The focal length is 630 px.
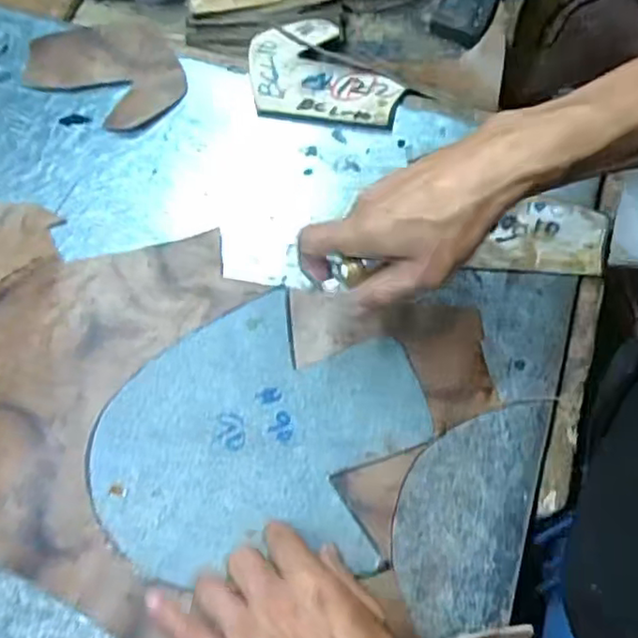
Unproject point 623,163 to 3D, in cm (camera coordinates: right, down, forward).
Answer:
(16.8, -8.6, 35.0)

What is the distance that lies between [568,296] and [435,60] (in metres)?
0.276

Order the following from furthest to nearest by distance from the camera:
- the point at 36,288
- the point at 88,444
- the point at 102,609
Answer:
the point at 36,288
the point at 88,444
the point at 102,609

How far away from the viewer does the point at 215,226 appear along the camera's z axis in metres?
0.508

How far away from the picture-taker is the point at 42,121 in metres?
0.555

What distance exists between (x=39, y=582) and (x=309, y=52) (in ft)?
1.549

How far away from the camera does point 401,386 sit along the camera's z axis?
0.448 m

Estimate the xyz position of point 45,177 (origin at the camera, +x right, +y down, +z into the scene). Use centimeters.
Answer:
(-22.9, -11.8, 53.3)

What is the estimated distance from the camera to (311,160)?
0.535 metres

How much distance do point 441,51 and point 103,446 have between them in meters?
0.473

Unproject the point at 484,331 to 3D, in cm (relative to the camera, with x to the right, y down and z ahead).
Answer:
(12.1, 0.9, 46.6)

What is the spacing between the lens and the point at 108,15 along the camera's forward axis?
0.641 metres

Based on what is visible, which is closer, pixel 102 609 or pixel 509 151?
pixel 509 151

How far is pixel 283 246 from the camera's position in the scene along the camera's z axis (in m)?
0.505

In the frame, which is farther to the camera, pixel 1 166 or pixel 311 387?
pixel 1 166

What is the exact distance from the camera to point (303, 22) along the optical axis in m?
0.603

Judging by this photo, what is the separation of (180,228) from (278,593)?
29.5 centimetres

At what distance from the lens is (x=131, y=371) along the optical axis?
459 millimetres

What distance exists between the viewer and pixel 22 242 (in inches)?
19.72

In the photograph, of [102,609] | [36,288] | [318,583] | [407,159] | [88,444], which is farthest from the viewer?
[407,159]

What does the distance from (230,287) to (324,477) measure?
15.9 centimetres

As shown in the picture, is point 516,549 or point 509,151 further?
point 516,549

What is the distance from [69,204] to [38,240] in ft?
0.134
